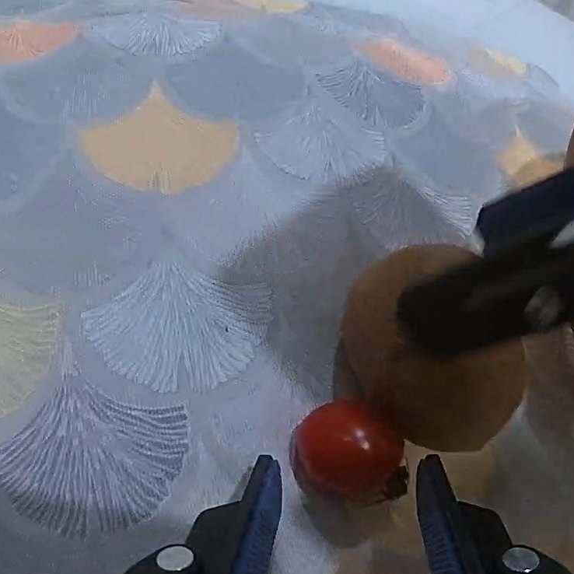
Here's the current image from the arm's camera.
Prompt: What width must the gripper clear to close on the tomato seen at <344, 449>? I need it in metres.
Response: 0.030 m

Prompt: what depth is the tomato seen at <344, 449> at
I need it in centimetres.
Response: 11.8 cm

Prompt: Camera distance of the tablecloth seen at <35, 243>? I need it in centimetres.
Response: 11.7 cm

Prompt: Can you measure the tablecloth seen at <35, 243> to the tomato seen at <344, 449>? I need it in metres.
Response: 0.106 m

